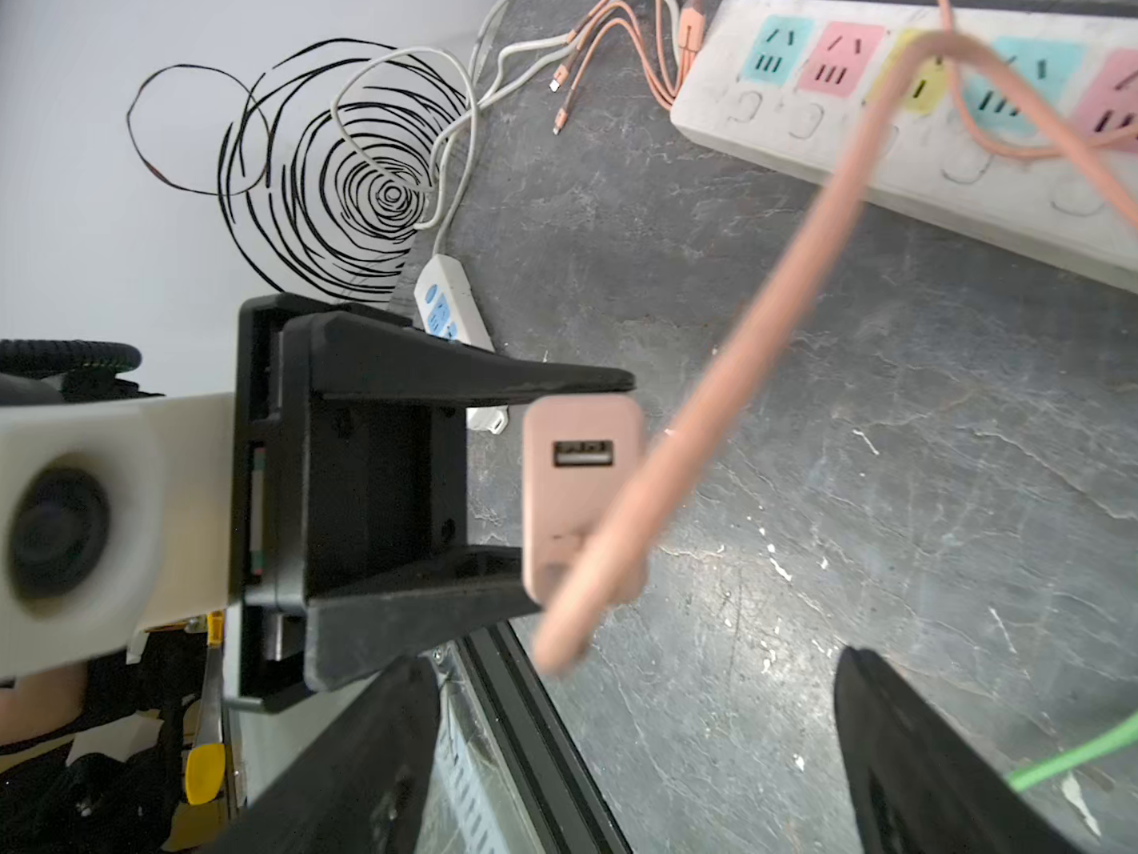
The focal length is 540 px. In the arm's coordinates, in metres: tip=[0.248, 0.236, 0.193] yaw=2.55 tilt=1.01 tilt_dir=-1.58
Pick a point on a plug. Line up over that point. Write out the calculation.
Plug: at (580, 476)
Spot straight below the gripper: (914, 605)
Gap right in the image ≈ -0.008 m
Gap up in the image ≈ 0.033 m
Image right, in the arm's axes = (cos(yaw), sin(yaw)) = (cos(2.55), sin(2.55)) = (-0.830, 0.558)
Image up, in the arm's axes = (-sin(yaw), cos(yaw)) = (-0.558, -0.830)
Move = gap right × image right + gap up × image up = -0.008 × (-0.830, 0.558) + 0.033 × (-0.558, -0.830) = (-0.012, -0.032) m
Target = tip + move = (0.248, 0.236) + (-0.012, -0.032) = (0.236, 0.204) m
Distance to move = √((-0.012)² + (-0.032)²) = 0.034 m
Lined up before moving (within 0.02 m)? 0.034 ≥ 0.02, so no
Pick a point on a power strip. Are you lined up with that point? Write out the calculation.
Power strip: at (1047, 176)
Spot straight below the gripper: (914, 605)
Gap right in the image ≈ 0.077 m
Gap up in the image ≈ 0.145 m
Image right, in the arm's axes = (cos(yaw), sin(yaw)) = (cos(2.55), sin(2.55)) = (-0.830, 0.558)
Image up, in the arm's axes = (-sin(yaw), cos(yaw)) = (-0.558, -0.830)
Move = gap right × image right + gap up × image up = 0.077 × (-0.830, 0.558) + 0.145 × (-0.558, -0.830) = (-0.145, -0.077) m
Target = tip + move = (0.248, 0.236) + (-0.145, -0.077) = (0.103, 0.159) m
Distance to move = √((-0.145)² + (-0.077)²) = 0.164 m
Lined up (within 0.02 m)? 0.164 ≥ 0.02, so no
